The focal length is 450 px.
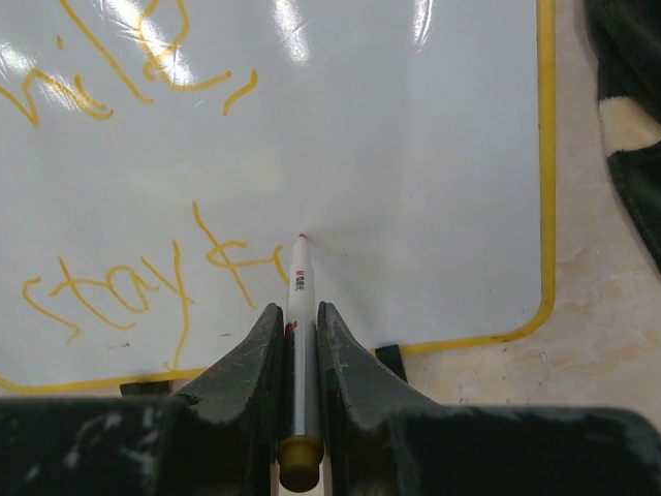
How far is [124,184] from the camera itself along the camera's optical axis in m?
0.215

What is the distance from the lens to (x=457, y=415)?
0.111 feet

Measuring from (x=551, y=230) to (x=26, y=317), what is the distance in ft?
0.966

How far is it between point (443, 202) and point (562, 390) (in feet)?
0.431

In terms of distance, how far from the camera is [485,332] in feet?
0.765

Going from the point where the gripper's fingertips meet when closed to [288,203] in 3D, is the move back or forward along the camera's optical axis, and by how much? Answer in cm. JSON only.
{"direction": "forward", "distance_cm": 6.2}

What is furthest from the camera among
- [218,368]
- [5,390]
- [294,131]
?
[5,390]

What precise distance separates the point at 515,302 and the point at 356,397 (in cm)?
17.1

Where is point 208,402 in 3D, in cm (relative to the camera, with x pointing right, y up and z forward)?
(-1.9, -2.5, 7.0)

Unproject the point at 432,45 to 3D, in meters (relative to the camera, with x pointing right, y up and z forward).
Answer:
(0.039, 0.078, 0.174)

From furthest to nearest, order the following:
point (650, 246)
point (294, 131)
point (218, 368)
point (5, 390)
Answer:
point (5, 390), point (650, 246), point (294, 131), point (218, 368)

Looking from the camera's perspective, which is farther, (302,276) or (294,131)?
(294,131)

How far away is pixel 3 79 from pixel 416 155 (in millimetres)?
188

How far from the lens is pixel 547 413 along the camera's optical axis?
0.113 feet

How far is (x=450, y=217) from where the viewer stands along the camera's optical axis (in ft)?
0.676

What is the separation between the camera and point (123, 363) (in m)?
0.272

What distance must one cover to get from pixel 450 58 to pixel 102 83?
148 mm

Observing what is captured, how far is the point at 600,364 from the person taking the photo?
24.6 centimetres

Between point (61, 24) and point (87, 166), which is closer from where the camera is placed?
point (61, 24)

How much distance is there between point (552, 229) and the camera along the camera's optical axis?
0.204 metres

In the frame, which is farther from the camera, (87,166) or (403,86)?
(87,166)

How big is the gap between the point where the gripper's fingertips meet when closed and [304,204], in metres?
0.075

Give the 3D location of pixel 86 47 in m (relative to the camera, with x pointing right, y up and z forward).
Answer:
(-0.104, 0.085, 0.185)

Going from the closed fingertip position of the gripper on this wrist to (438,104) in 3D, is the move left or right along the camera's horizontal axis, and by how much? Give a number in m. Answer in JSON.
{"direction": "right", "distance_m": 0.053}

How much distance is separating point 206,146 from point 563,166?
0.763 feet

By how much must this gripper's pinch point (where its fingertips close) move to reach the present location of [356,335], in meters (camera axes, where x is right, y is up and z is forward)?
(0.023, -0.026, 0.095)

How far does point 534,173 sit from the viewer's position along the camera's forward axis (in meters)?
0.193
